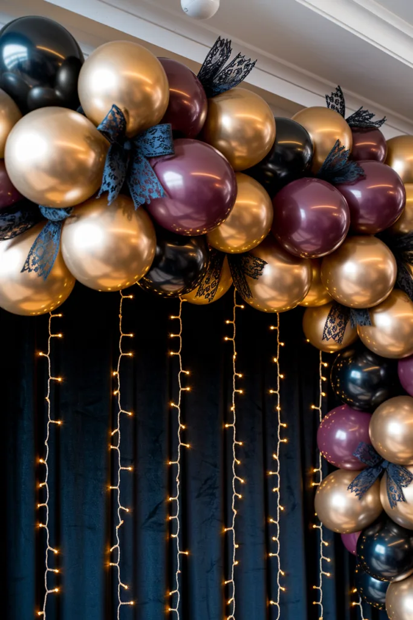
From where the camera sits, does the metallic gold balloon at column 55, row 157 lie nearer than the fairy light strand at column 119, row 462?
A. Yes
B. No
A.
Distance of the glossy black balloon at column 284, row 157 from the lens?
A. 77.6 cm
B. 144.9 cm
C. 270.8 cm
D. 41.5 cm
C.
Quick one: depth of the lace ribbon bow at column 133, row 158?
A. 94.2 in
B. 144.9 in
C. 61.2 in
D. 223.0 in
A.
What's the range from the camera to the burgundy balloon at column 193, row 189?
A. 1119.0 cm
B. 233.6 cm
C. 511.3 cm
B.
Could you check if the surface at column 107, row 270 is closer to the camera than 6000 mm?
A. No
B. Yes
B.
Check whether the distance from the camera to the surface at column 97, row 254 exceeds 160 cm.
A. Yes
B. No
A.
